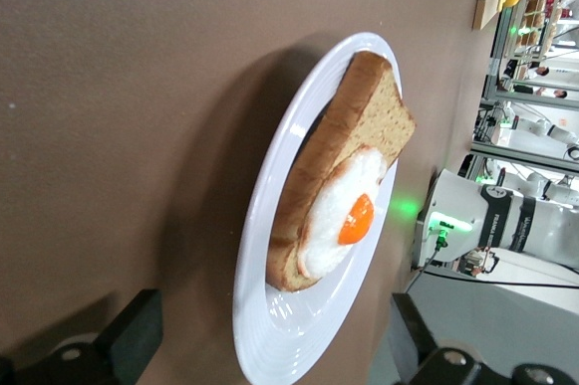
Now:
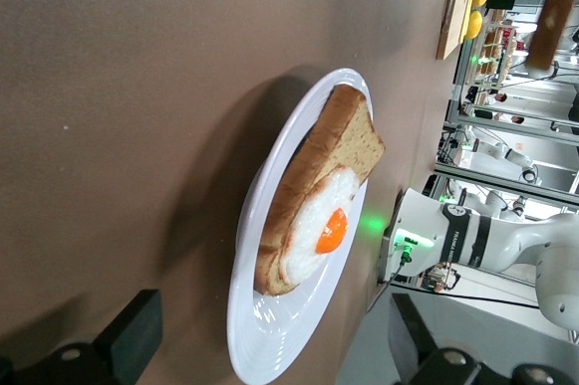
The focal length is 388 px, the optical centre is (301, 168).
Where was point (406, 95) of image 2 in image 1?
[439, 68]
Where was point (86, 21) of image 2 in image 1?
out of view
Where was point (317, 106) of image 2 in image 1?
[334, 77]
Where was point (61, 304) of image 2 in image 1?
[30, 314]
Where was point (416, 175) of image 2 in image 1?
[451, 155]
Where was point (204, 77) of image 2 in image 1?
[196, 45]
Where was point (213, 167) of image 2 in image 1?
[215, 151]
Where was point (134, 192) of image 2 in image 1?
[114, 182]
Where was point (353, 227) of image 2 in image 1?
[382, 212]
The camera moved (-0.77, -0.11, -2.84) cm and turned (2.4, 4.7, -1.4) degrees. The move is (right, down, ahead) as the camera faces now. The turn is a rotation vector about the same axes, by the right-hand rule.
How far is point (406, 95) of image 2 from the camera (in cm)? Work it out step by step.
Same point in image 1: (439, 68)
Lens distortion: small
Corrected for the turn = (439, 68) rotated by (-2.4, -4.7, 1.4) degrees = (405, 90)
Shift in y = 90 - 95 = -5 px, too small to triangulate
Depth by eye ≈ 62.9 cm
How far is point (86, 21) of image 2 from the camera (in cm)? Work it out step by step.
Same point in image 1: out of view, so can't triangulate
Depth by eye ≈ 12.1 cm
